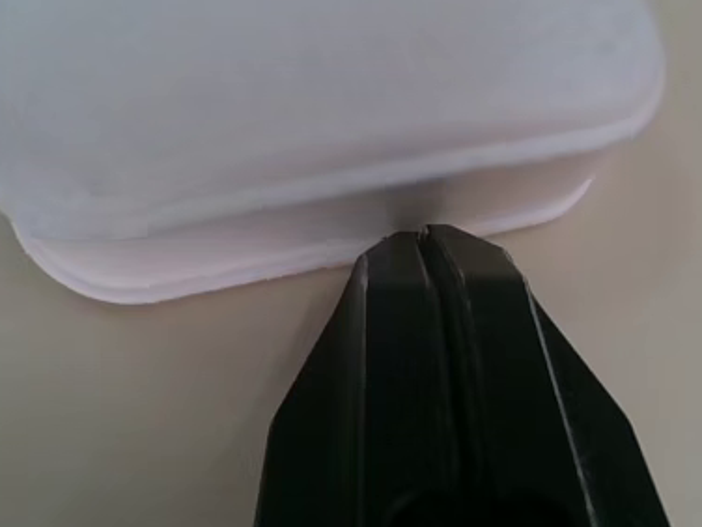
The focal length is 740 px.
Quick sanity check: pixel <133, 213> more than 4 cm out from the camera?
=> yes
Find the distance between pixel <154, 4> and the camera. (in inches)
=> Somewhere near 3.5 in.
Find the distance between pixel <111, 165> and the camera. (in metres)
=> Close to 0.081 m.
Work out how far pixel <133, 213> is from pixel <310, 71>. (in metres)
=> It's about 0.027 m.
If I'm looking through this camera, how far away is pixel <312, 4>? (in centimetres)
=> It's roughly 9.2 cm from the lens.
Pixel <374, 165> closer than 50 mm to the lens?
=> no
